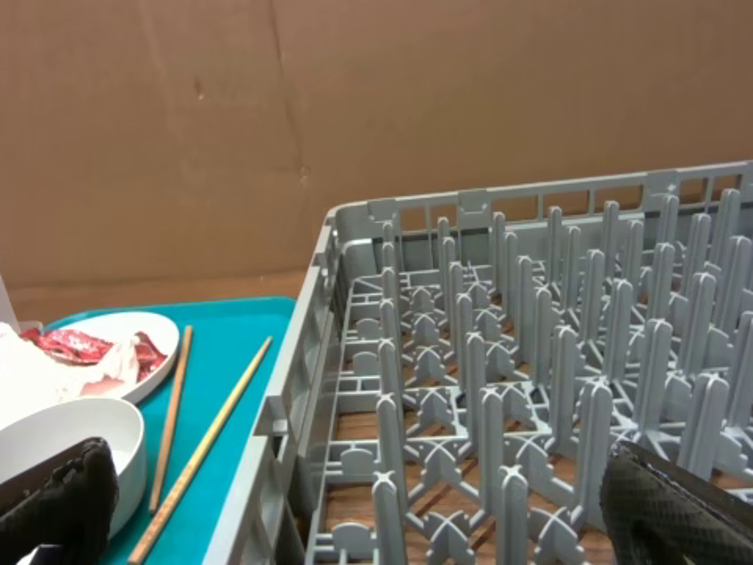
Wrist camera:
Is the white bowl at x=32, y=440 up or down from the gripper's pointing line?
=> Down.
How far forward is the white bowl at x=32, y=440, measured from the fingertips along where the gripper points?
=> 20.0 centimeters.
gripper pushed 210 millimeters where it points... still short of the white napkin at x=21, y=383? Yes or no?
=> Yes.
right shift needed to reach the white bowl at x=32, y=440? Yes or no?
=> No.
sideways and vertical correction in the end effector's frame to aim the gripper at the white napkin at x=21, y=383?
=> Left by 29.1 centimeters, then down by 19.1 centimeters.
